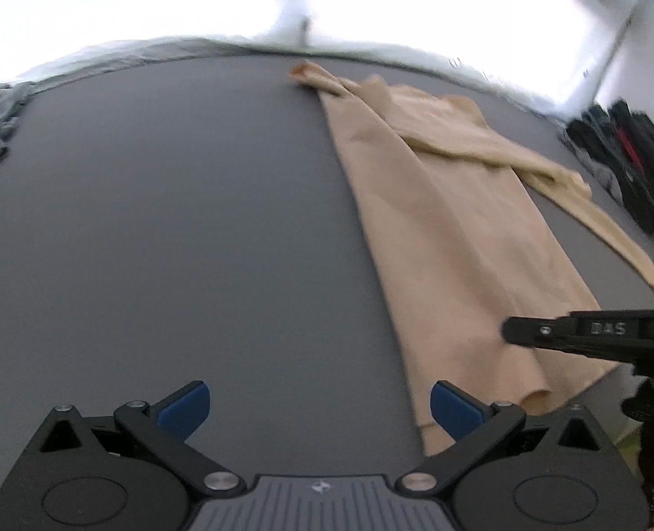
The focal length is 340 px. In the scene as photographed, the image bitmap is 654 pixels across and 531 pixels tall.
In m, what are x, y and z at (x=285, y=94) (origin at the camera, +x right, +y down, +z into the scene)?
(-0.050, -0.213, 0.379)

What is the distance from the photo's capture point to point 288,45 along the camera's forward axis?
534 millimetres

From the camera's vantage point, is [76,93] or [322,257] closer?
[322,257]

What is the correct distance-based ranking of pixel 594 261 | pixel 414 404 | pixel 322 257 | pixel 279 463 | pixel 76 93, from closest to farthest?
pixel 279 463, pixel 414 404, pixel 322 257, pixel 594 261, pixel 76 93

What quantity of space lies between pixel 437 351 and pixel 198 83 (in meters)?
0.432

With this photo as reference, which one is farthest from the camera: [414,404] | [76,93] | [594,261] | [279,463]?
[76,93]

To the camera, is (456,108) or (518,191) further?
(456,108)

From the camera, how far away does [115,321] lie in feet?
0.561

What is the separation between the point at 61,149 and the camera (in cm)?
27.5

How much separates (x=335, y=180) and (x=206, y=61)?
14.67 inches

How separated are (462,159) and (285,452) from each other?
1.116 ft

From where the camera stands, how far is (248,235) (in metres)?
0.225

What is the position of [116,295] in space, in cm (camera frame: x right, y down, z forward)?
(-13.2, 1.5, 18.2)

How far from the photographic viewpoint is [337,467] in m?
0.144

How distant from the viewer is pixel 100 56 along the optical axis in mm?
438

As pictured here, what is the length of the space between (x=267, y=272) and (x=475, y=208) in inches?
8.08

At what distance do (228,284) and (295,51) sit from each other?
0.513 m

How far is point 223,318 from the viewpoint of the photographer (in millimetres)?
184

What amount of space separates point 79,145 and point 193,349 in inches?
11.46

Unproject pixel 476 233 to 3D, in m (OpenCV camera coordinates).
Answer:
(0.127, -0.030, 0.269)

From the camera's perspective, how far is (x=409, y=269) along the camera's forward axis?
225 mm

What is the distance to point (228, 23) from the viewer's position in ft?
1.572

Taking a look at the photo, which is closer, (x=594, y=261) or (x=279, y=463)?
(x=279, y=463)
